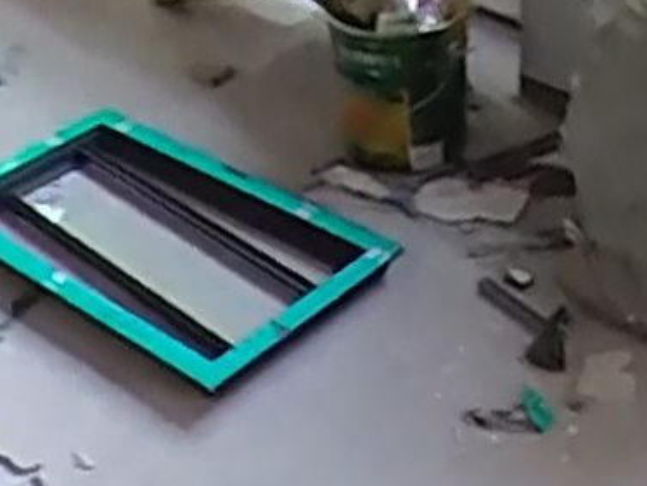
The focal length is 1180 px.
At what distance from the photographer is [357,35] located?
216.9cm

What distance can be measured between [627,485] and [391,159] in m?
0.905

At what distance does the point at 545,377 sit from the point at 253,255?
676 mm

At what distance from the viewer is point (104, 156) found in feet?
8.167

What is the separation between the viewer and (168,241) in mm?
2343

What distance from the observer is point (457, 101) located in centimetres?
234.9

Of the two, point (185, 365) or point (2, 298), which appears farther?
point (2, 298)

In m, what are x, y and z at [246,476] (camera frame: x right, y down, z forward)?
(-0.122, 0.371, 1.870)

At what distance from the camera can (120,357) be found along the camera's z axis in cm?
208.3

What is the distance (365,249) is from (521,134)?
550mm

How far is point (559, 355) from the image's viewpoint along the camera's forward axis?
1.976 metres

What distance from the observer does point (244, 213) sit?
2367mm

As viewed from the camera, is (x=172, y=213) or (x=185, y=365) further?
(x=172, y=213)

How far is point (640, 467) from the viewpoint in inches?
70.21

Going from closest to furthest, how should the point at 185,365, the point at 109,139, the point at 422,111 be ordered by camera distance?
the point at 185,365 < the point at 422,111 < the point at 109,139

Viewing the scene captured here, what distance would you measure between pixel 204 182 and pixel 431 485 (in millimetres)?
902

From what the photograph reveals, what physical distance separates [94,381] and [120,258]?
1.109ft

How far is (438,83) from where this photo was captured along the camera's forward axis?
2.234 metres

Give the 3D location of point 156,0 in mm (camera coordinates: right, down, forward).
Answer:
(-391, -569, 2824)

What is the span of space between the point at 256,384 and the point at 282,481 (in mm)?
183

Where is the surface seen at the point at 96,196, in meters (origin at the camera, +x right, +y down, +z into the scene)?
(-0.456, -0.093, 2.409)

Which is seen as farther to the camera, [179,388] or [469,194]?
[469,194]

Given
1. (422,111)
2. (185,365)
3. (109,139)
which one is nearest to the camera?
(185,365)
